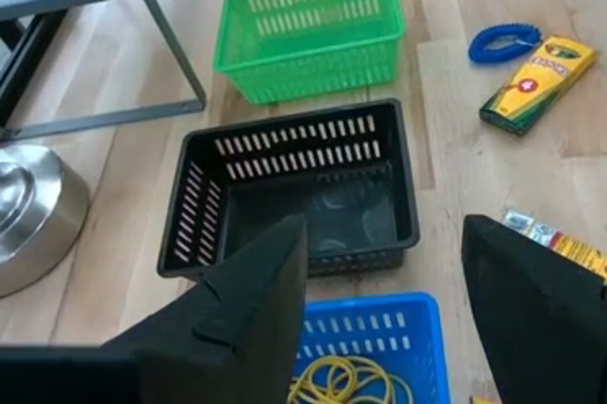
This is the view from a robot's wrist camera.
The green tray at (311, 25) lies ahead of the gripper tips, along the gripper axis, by 16.2 inches.
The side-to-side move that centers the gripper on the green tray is 1.5 inches left.
